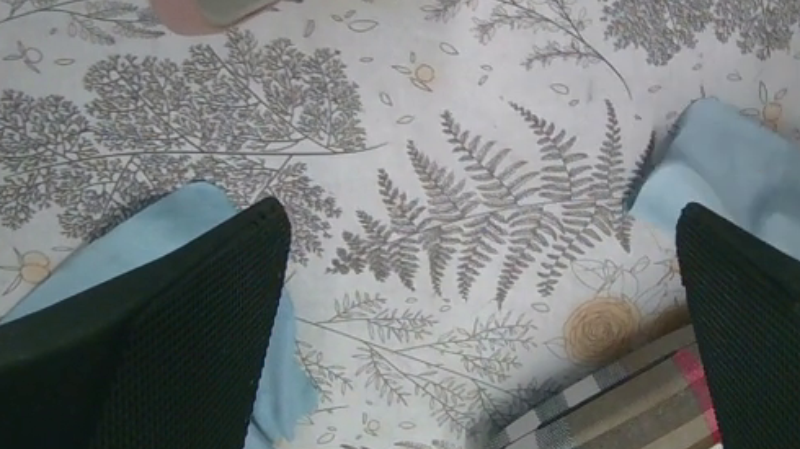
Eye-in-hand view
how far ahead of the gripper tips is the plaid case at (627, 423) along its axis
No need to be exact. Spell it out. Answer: twenty millimetres
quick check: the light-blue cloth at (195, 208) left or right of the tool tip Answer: left
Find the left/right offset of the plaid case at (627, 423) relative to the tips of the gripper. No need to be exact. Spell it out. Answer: sixty-three millimetres right
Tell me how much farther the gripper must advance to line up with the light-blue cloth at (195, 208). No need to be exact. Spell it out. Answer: seventy-seven millimetres
